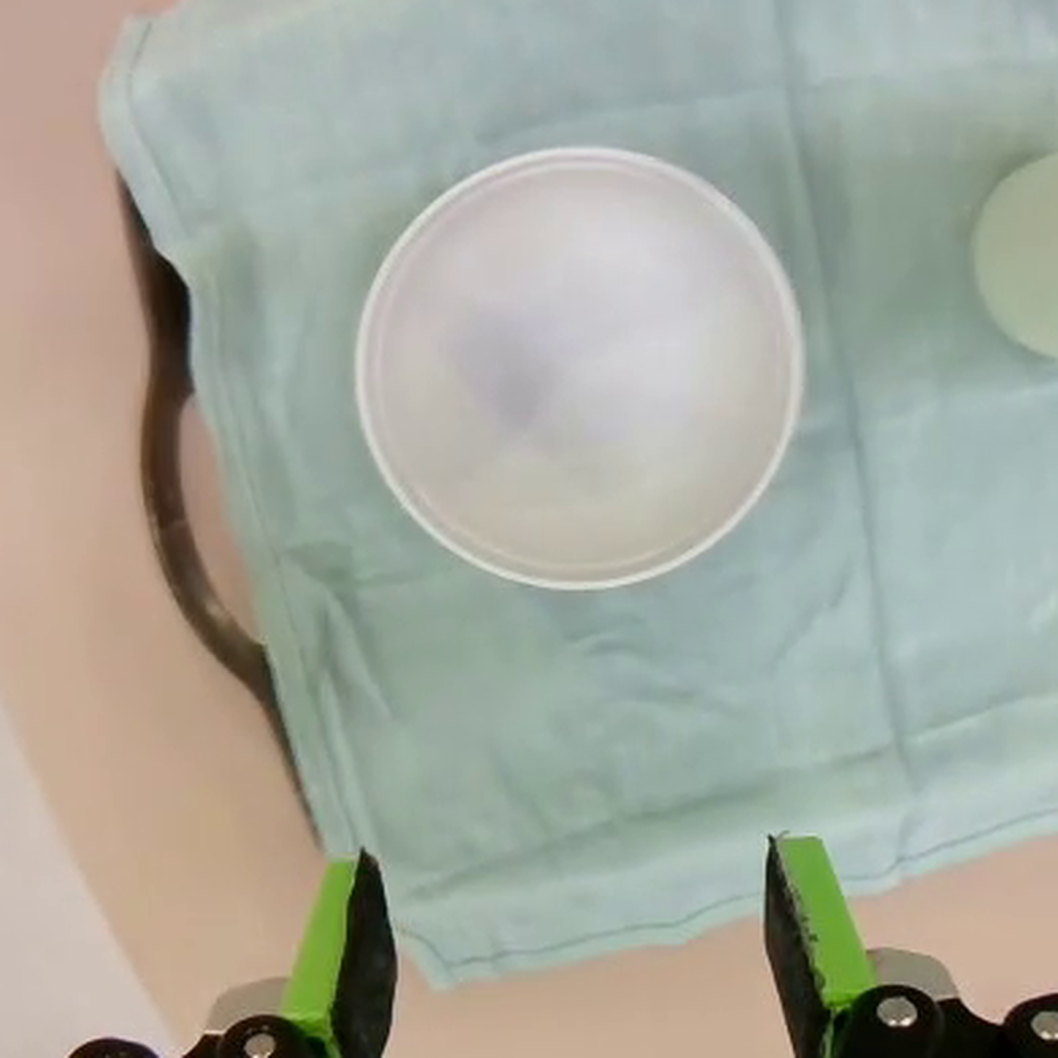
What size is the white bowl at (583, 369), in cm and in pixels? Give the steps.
Physical span: about 11.9 cm
Edge pixels: (355, 369), (802, 369)
Span in pixels = 802 - 355 = 447 px
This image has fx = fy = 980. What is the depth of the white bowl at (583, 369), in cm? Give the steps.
Distance = focal length * physical span / span in pixels = 980 * 11.9 / 447 = 26.1 cm
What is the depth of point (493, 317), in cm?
28.2
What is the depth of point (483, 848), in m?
0.33
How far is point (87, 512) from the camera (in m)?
0.30
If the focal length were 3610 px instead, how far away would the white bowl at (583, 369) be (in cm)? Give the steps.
Distance = focal length * physical span / span in pixels = 3610 * 11.9 / 447 = 96.1 cm
